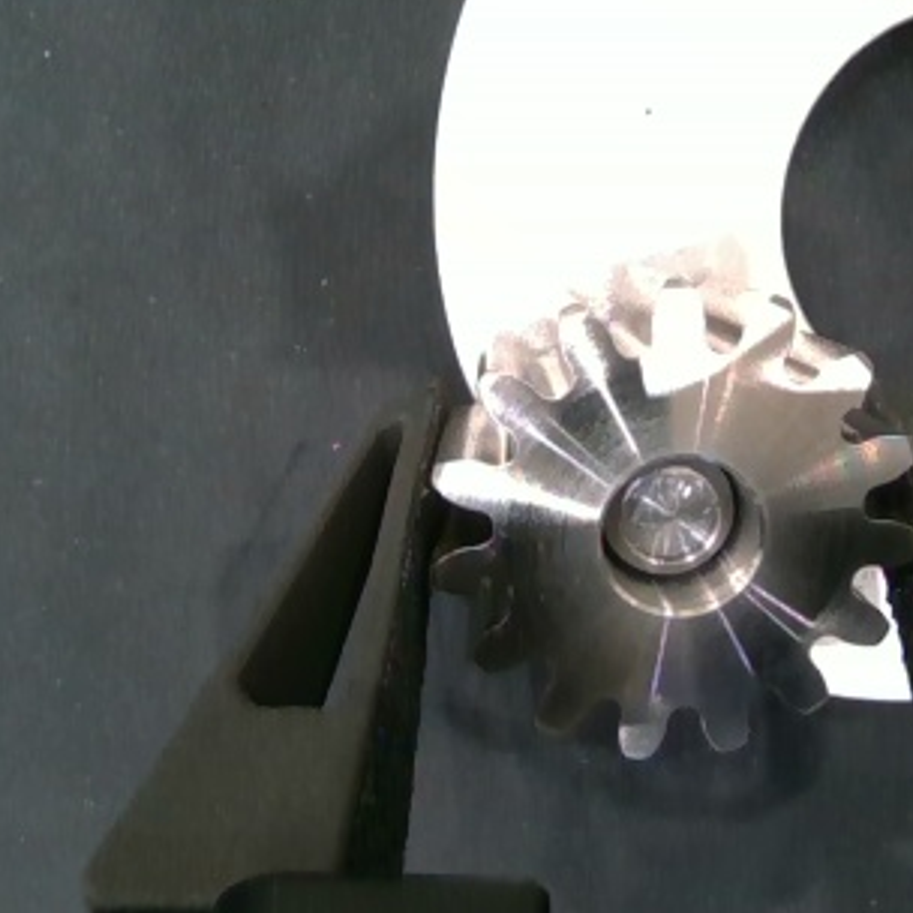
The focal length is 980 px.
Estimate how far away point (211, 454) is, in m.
0.124
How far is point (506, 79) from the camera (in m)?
0.113
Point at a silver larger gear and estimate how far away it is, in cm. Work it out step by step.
Pixel: (653, 461)
Opposite edges: (666, 286), (680, 706)
Span in pixels = sqrt((680 - 666)^2 + (706 - 286)^2) = 420 px
Physical span: about 4.4 cm
Distance from the camera = focal length * physical span / span in pixels = 980 * 4.4 / 420 = 10.3 cm
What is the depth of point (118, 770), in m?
0.132
